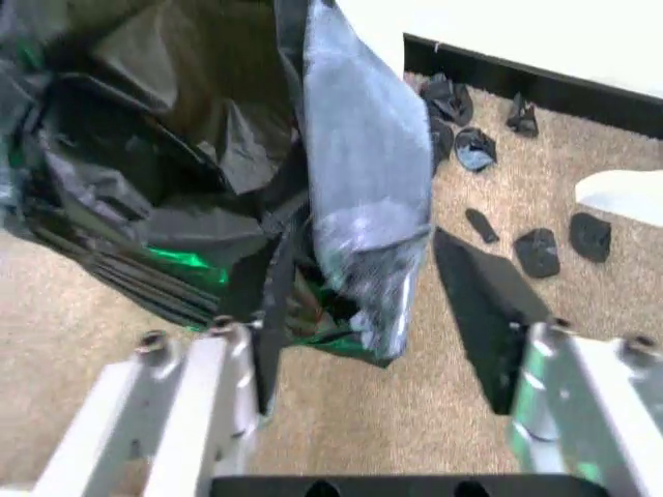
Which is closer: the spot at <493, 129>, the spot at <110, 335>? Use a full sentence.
Comparing the spot at <493, 129> with the spot at <110, 335>, the nearer to the camera is the spot at <110, 335>.

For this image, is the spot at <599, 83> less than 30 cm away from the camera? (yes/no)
no

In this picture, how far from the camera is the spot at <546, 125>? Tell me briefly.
The spot at <546, 125> sits 56.3 cm from the camera.

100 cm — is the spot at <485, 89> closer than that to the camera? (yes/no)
yes

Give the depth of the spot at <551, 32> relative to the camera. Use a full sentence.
Looking through the camera, the spot at <551, 32> is about 49.3 cm away.

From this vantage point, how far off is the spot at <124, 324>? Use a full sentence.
The z-distance from the camera to the spot at <124, 324> is 44.3 cm.

